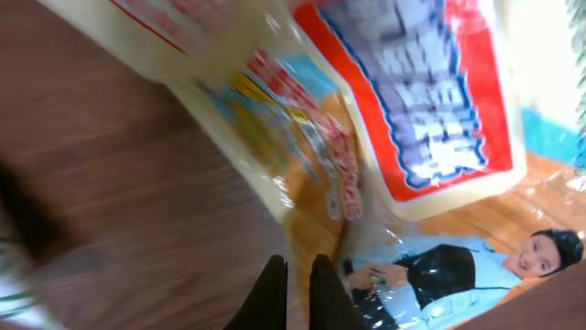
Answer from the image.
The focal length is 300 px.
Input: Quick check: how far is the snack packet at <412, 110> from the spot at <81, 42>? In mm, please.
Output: 124
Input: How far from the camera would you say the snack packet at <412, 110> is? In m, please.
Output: 0.114
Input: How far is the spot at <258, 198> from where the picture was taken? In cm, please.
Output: 14.3
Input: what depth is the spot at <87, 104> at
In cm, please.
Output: 11.7
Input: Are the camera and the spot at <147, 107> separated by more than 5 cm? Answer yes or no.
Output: Yes.
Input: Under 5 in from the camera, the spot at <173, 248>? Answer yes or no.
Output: No.
